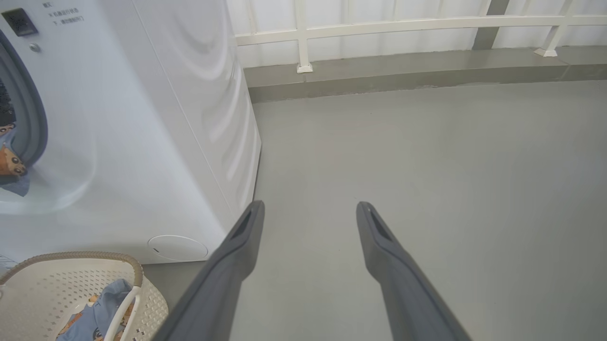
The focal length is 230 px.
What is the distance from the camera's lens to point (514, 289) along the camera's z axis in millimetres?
390

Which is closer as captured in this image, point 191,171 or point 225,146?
point 191,171

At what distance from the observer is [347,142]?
0.725 m

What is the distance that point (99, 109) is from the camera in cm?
23.0

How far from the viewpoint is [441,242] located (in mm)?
465

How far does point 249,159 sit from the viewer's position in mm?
578

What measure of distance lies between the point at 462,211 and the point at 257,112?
2.397 feet

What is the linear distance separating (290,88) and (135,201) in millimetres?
724

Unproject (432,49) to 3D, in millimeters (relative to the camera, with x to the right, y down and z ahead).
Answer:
(591, -552, 1047)

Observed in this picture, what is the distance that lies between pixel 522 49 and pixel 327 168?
1.105m

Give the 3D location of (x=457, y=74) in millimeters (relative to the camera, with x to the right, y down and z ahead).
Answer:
(608, -378, 898)

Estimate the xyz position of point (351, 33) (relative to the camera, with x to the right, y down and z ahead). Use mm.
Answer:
(185, -519, 873)

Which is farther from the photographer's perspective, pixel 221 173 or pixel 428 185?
pixel 428 185

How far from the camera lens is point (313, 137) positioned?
0.759 metres

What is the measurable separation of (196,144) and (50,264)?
360 millimetres

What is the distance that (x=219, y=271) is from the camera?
0.064 m

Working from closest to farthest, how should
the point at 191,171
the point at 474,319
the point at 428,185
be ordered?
the point at 191,171, the point at 474,319, the point at 428,185

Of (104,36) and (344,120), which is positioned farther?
(344,120)

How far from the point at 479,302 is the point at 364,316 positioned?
0.196 m

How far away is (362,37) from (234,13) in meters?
0.533

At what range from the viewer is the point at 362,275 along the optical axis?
43.5cm

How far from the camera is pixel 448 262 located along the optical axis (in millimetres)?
436

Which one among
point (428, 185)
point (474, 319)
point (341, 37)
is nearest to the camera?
point (474, 319)
